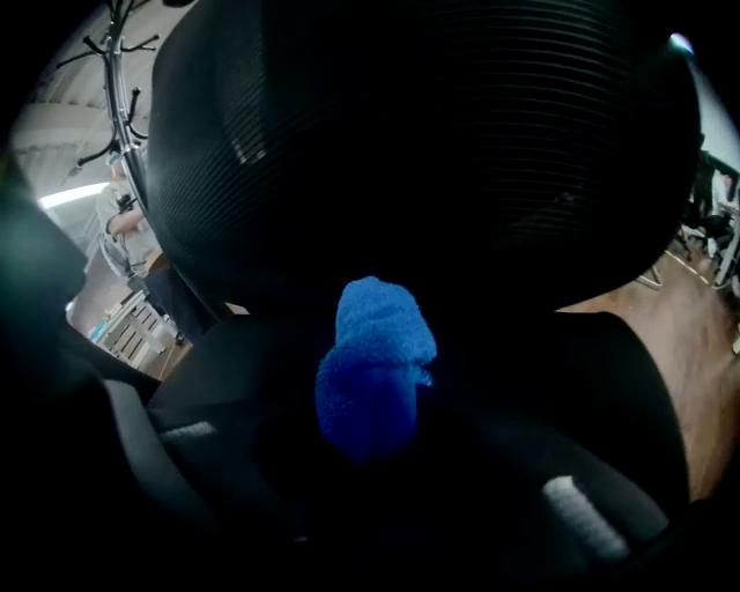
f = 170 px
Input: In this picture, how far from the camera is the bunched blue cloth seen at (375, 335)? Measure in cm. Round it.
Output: Around 7 cm.
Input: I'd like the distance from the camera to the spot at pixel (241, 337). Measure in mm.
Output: Approximately 190 mm.
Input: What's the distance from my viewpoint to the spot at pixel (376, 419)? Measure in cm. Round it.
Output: Its depth is about 6 cm.
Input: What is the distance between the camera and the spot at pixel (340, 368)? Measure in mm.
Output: Its depth is about 70 mm.
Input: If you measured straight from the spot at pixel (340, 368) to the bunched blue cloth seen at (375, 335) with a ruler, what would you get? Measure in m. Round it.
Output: ~0.02 m
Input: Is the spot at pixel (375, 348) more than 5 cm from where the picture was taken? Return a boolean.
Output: True
